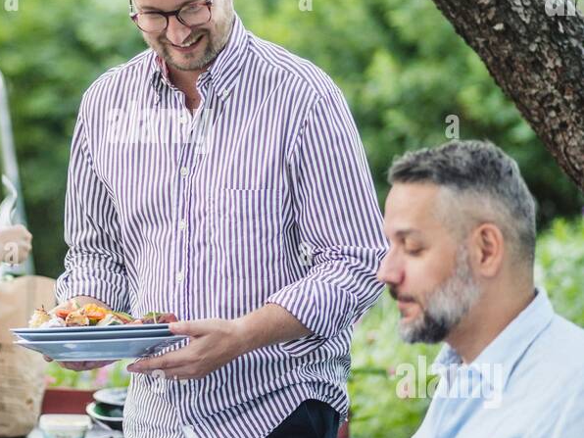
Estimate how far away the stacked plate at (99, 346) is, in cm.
314.6
